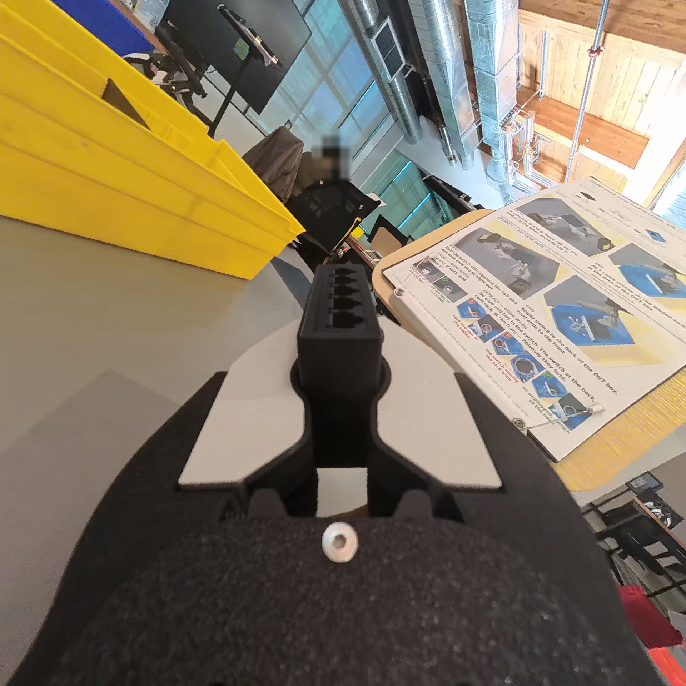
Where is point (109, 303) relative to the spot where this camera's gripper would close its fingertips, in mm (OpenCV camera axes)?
(-164, -19, 60)

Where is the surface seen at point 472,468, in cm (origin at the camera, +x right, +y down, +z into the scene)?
(2.9, 2.8, 6.5)

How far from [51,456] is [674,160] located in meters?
3.969

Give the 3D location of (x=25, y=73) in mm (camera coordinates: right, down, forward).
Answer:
(-161, -136, 146)

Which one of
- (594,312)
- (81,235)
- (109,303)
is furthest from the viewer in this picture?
(594,312)

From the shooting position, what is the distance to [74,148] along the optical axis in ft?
0.591

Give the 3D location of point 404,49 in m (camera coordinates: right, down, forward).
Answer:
(0.960, -4.546, 4.458)

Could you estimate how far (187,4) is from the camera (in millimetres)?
2485

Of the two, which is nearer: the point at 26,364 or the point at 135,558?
the point at 135,558

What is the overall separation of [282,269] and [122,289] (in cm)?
34.5

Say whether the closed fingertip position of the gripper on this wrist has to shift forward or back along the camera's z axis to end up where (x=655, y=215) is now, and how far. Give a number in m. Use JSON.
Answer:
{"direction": "forward", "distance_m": 0.298}

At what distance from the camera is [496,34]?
267.2 cm

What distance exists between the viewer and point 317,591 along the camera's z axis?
0.143 feet

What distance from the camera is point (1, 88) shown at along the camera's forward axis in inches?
5.72

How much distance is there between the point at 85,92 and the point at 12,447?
0.619 feet

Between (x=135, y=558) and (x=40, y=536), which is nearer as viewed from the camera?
(x=135, y=558)

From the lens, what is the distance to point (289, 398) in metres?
0.083

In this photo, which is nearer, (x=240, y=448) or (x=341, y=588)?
(x=341, y=588)

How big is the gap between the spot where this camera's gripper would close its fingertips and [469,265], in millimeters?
310

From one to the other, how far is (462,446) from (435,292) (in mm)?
324

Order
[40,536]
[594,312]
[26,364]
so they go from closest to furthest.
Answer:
[40,536] → [26,364] → [594,312]

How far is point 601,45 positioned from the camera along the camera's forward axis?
239.3cm

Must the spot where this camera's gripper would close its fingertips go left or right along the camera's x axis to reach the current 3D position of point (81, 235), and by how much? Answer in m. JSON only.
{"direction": "left", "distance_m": 0.206}

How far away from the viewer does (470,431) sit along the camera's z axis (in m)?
0.074

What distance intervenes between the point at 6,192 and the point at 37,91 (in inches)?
2.72

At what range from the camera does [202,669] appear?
3.7cm

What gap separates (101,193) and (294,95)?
6.104 metres
